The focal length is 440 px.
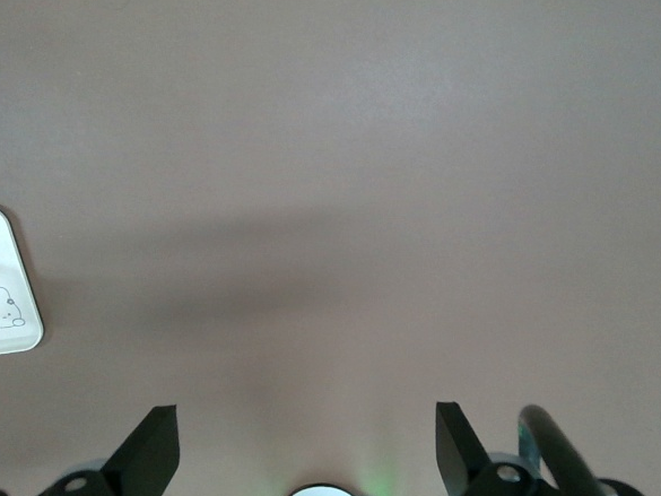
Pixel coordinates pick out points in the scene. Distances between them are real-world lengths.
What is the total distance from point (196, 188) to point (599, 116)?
547mm

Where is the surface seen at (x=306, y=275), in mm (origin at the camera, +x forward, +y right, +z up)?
(628, -34, -39)

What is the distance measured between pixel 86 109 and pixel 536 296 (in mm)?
674

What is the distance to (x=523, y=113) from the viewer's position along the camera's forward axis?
56.9cm

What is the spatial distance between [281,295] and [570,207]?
42.2cm

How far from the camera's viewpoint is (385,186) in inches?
23.46

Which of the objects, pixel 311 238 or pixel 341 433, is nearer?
pixel 311 238

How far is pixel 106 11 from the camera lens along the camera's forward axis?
552mm

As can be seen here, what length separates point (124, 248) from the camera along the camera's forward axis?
62.4 cm

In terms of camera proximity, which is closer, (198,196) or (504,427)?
(198,196)

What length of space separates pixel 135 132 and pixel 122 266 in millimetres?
189

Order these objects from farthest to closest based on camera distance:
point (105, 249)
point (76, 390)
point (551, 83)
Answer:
point (76, 390) → point (105, 249) → point (551, 83)

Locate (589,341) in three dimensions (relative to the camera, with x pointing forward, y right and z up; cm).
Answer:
(64.3, 38.7, -14.1)

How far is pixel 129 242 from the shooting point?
622 mm

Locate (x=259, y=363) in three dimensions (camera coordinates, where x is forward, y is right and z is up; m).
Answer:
(0.662, -0.108, -0.175)

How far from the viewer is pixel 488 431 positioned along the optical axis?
682 mm

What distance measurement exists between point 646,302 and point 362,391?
440 millimetres

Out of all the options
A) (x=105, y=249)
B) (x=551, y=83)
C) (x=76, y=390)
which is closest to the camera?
(x=551, y=83)

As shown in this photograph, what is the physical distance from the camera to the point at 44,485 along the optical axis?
724 millimetres

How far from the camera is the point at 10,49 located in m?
0.564

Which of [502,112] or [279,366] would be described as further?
[279,366]

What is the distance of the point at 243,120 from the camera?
1.900 feet

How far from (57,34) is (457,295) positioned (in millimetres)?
636
